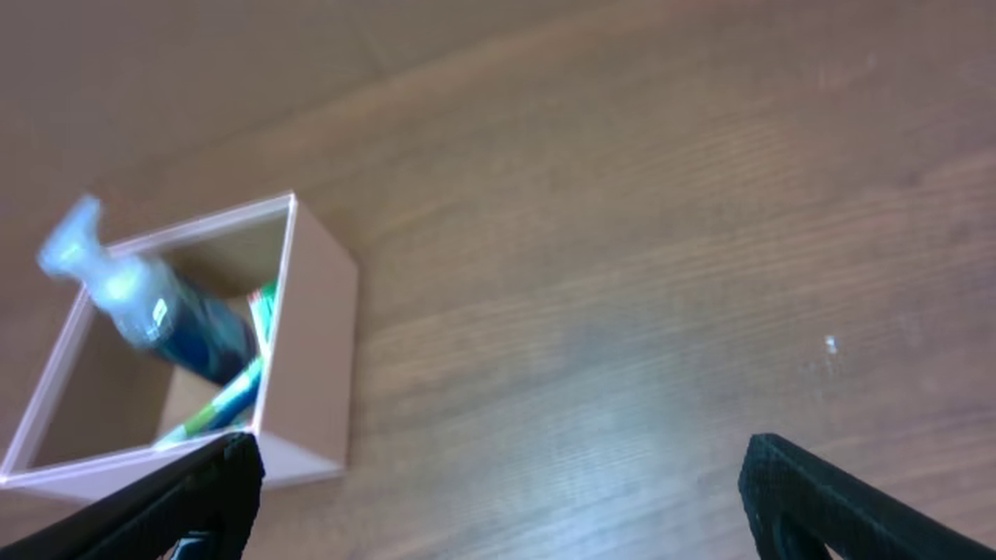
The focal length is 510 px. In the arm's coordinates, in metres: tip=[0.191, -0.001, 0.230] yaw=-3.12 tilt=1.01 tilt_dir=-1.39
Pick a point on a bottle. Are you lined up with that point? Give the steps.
Bottle: at (175, 321)
Where the gripper would land if lowered vertically: (597, 552)
Error right in the image ~ -0.285 m
Error up in the image ~ 0.148 m
Image right, in the arm's axes = (cos(yaw), sin(yaw)) = (cos(-3.12), sin(-3.12)) = (-1.000, -0.022)
Image up, in the arm's axes = (-sin(yaw), cos(yaw)) = (0.022, -1.000)
Move = error right * image right + error up * image up = -0.285 * (-1.000, -0.022) + 0.148 * (0.022, -1.000) = (0.288, -0.142) m
Goal = tip + move = (0.191, -0.001) + (0.288, -0.142) = (0.479, -0.143) m
Distance to move = sqrt(0.288**2 + (-0.142)**2) = 0.321 m
Lined up (within 0.02 m)? 0.321 >= 0.02, so no
